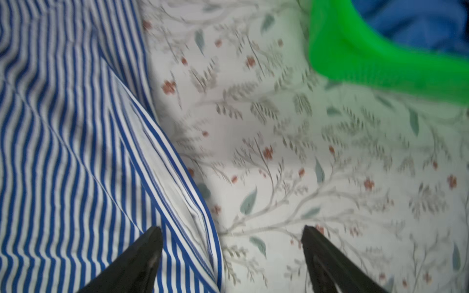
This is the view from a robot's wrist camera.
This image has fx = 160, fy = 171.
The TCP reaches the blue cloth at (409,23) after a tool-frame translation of 20 cm right, 12 cm up and 15 cm forward.
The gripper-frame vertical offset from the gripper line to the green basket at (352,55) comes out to 9 cm up.
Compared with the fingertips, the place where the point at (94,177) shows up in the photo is higher.
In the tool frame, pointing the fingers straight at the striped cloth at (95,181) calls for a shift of 15 cm left and 3 cm down.
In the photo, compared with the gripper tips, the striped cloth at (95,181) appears higher.
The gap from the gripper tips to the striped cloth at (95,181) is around 17 cm.
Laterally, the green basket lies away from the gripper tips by 11 cm right.
